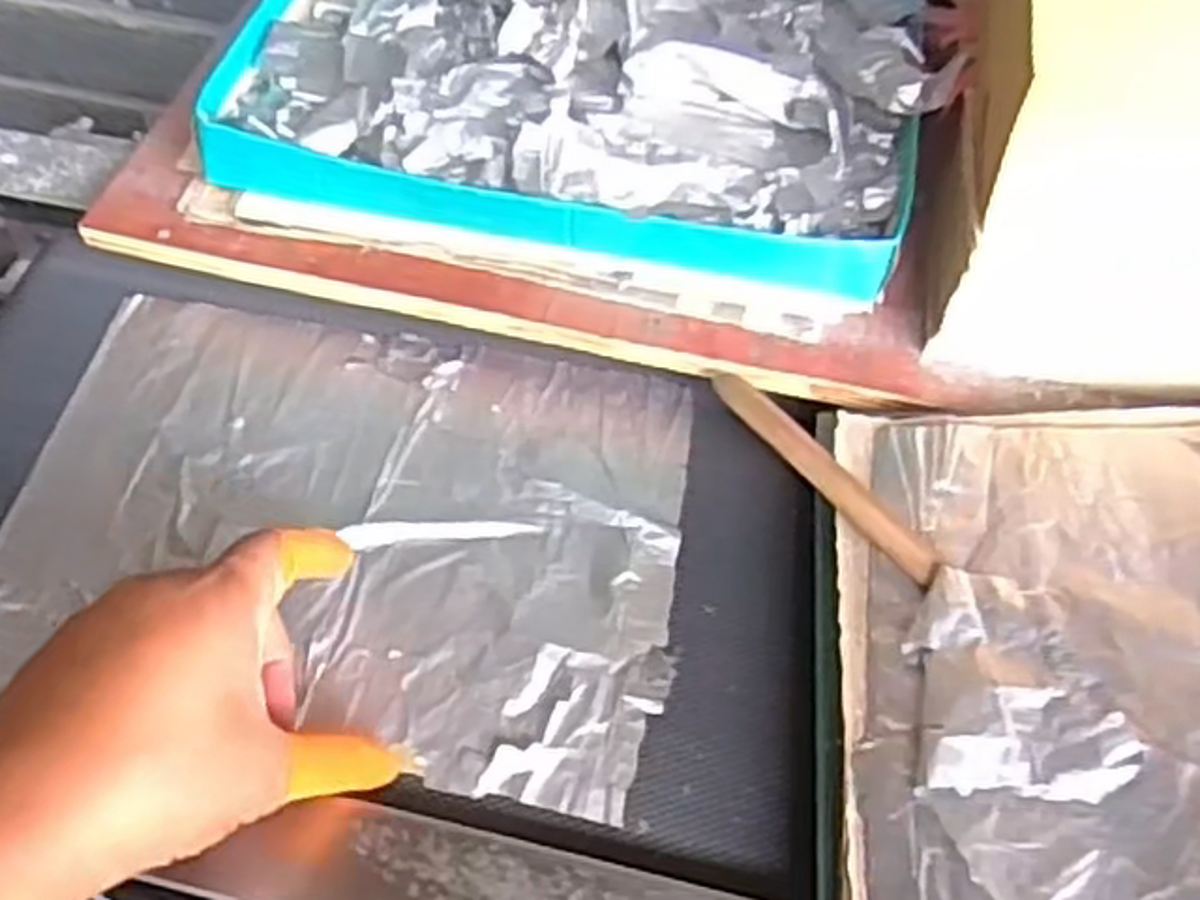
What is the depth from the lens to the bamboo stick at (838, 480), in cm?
43.0
